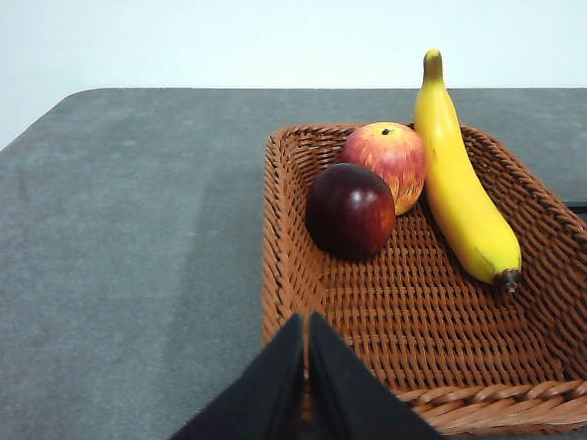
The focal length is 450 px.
Along the depth axis, the banana at (461,192) lies beyond the wicker basket at (419,326) by 5.4 cm.
Between the wicker basket at (419,326) and the dark red-purple fruit at (350,209), the distance is 8.5 cm.
The surface at (438,421) appears at a camera distance of 16.7 cm.
Measured point to point, the red-yellow apple at (385,160) and the banana at (461,192) are 5.9 cm apart.
Looking through the camera, the red-yellow apple at (385,160) is about 33.3 cm away.
Measured in 3D, the distance from the surface at (438,354) to the surface at (438,421) is 9.4 cm.
